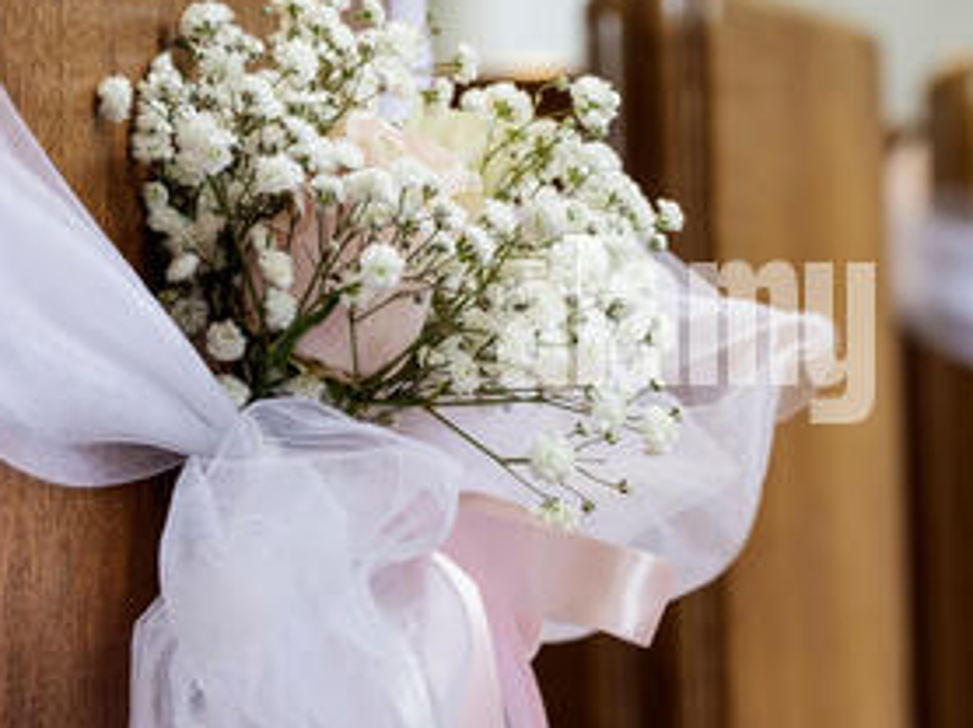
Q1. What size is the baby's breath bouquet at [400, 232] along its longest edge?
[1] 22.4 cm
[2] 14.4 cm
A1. [1] 22.4 cm

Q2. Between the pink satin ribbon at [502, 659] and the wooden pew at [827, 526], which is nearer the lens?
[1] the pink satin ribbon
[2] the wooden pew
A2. [1] the pink satin ribbon

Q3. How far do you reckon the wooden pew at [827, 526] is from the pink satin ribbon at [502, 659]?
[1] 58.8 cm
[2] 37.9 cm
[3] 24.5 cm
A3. [2] 37.9 cm

